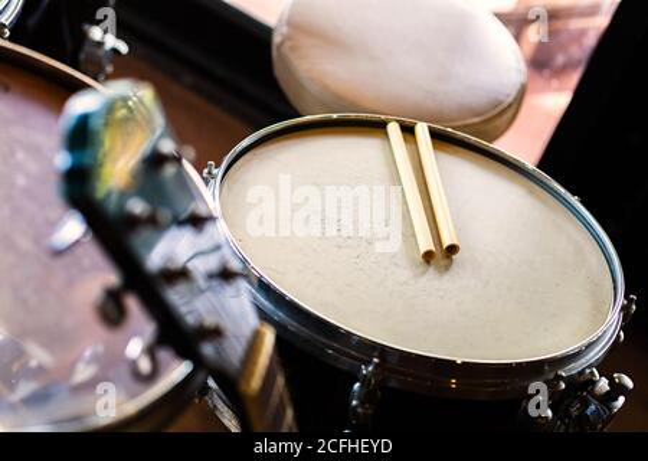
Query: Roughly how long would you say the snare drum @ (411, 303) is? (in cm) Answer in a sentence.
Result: It measures roughly 40 cm.
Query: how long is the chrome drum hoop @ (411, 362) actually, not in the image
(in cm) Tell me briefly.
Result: 33 cm end to end.
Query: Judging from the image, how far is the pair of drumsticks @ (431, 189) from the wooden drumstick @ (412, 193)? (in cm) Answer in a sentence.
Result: It comes to 2 cm.
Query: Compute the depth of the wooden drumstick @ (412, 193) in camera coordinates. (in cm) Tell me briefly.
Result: Roughly 116 cm.
